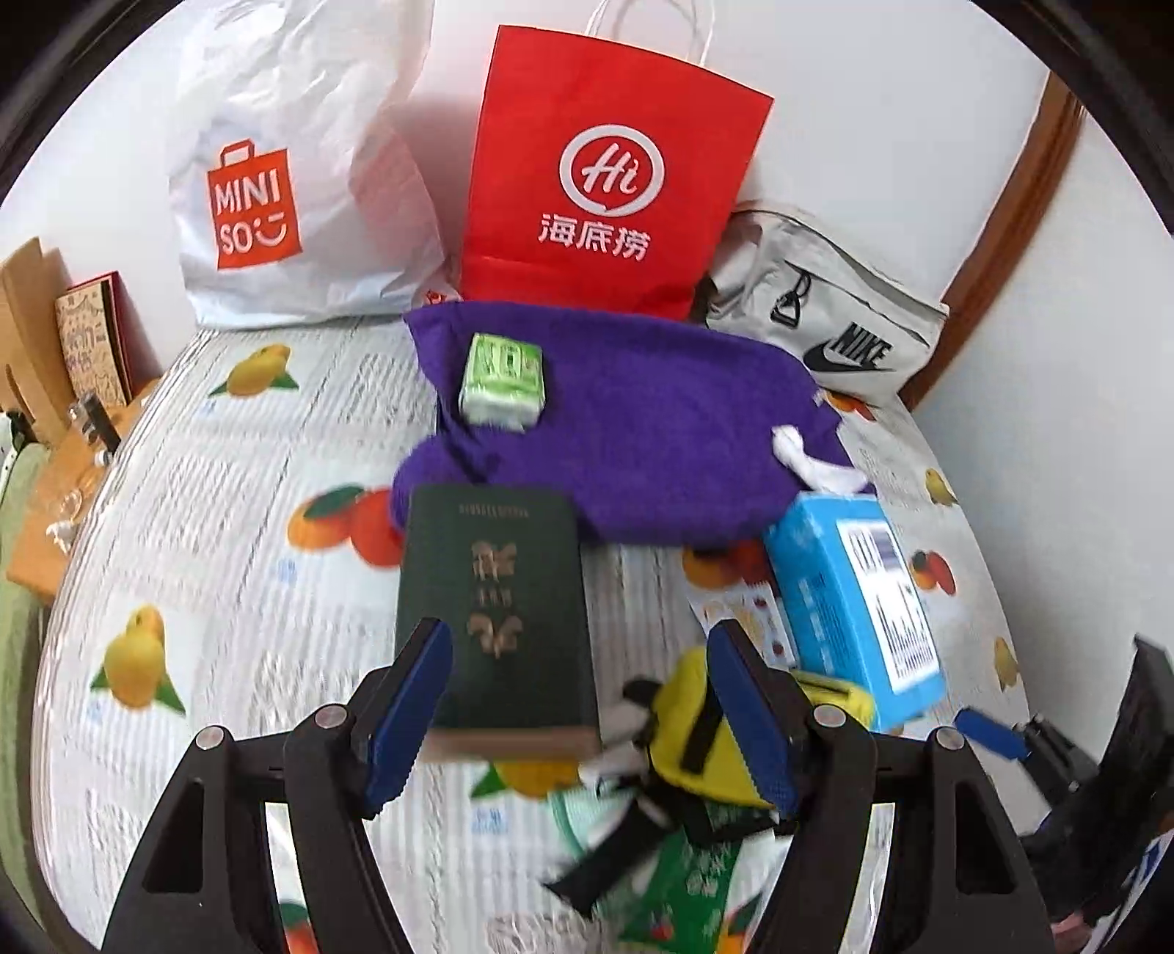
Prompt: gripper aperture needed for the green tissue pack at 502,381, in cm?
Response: 5.7 cm

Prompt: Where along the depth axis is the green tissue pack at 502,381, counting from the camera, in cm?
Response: 28.9 cm

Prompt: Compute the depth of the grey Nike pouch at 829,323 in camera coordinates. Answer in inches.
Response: 15.6 in

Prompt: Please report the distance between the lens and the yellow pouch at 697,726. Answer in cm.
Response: 17.8 cm

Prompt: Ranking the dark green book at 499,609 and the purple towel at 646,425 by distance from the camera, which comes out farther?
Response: the purple towel

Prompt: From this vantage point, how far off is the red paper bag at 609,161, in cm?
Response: 28.4 cm

